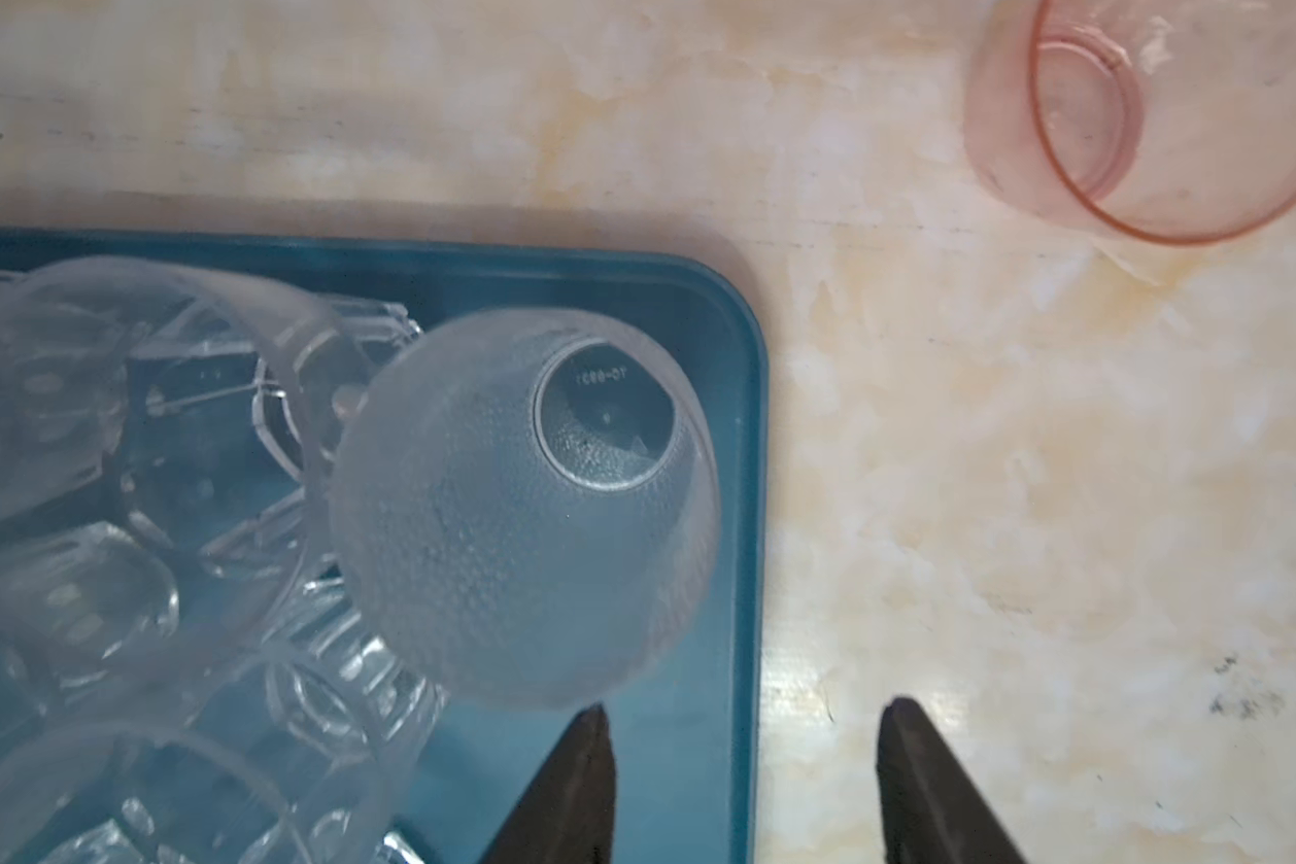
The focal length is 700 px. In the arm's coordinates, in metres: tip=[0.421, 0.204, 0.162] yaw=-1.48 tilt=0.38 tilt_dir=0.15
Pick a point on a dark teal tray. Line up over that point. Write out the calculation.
Dark teal tray: pixel (686, 713)
Spot straight below the gripper: (749, 468)
Gap right in the image ≈ -0.023 m
Gap up in the image ≈ -0.085 m
Image right, in the arm's axes = (cos(yaw), sin(yaw)) = (cos(-1.48), sin(-1.48)) = (0.091, -0.996)
Image up, in the arm's axes = (-sin(yaw), cos(yaw)) = (0.996, 0.091)
Move = gap right * image right + gap up * image up = -0.023 * (0.091, -0.996) + (-0.085) * (0.996, 0.091) = (-0.087, 0.015) m
Target = tip + move = (0.421, 0.204) + (-0.087, 0.015) = (0.334, 0.219) m
Length of the move = sqrt((-0.087)^2 + 0.015^2) = 0.088 m
Already lined up (within 0.02 m)? 0.088 >= 0.02, so no
